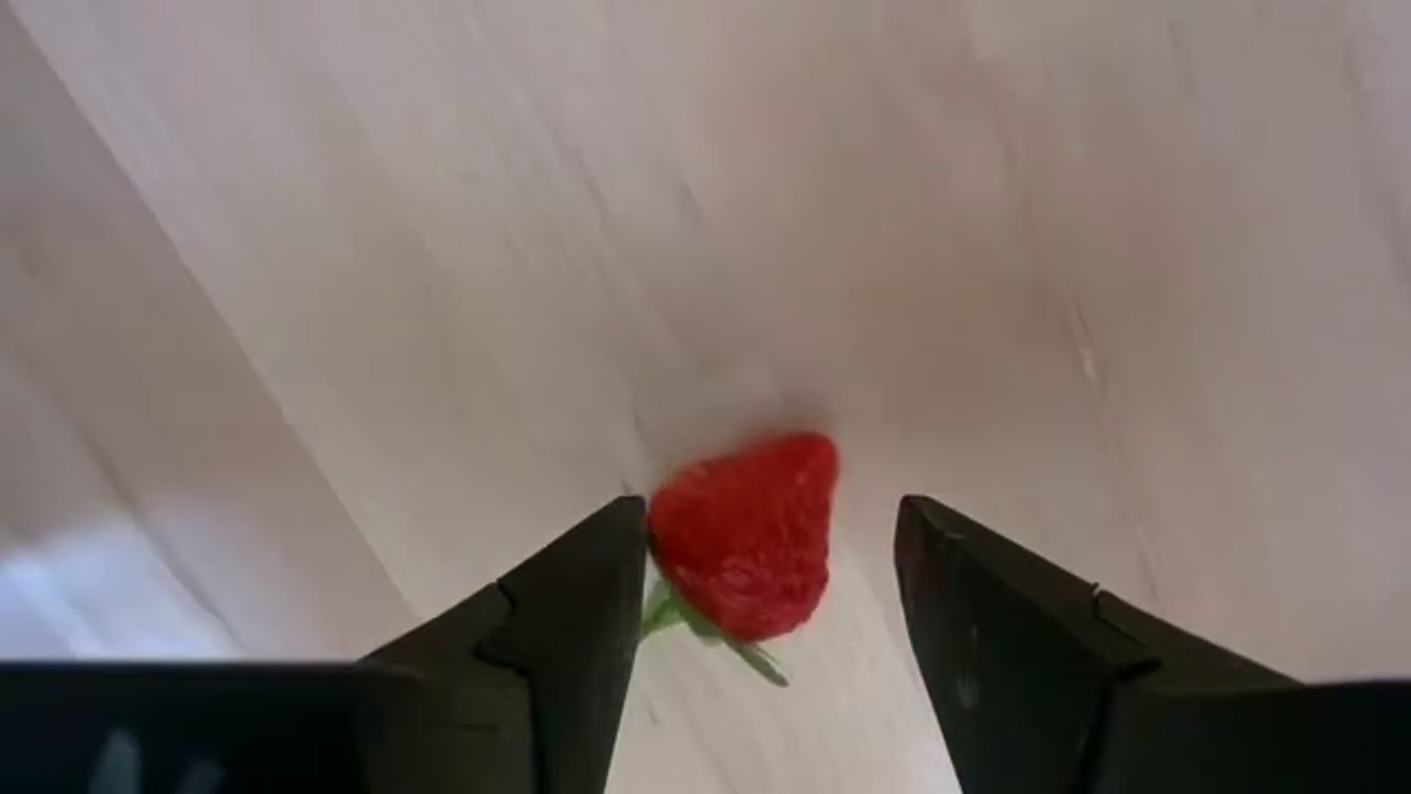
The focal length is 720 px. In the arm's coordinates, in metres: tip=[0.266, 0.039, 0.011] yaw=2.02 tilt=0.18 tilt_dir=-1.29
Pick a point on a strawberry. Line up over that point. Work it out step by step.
Strawberry: at (748, 537)
Spot straight below the gripper: (782, 506)
Gap right in the picture: about -0.004 m
Gap up in the picture: about -0.005 m
Picture right, in the arm's axes = (cos(yaw), sin(yaw)) = (cos(2.02), sin(2.02)) = (-0.434, 0.901)
Picture up, in the arm's axes = (-sin(yaw), cos(yaw)) = (-0.901, -0.434)
Move = gap right * picture right + gap up * picture up = -0.004 * (-0.434, 0.901) + (-0.005) * (-0.901, -0.434) = (0.006, -0.001) m
Target = tip + move = (0.266, 0.039) + (0.006, -0.001) = (0.272, 0.038) m
Length of the move = sqrt(0.006^2 + (-0.001)^2) = 0.006 m
Already lined up (within 0.02 m)? 0.006 < 0.02, so yes
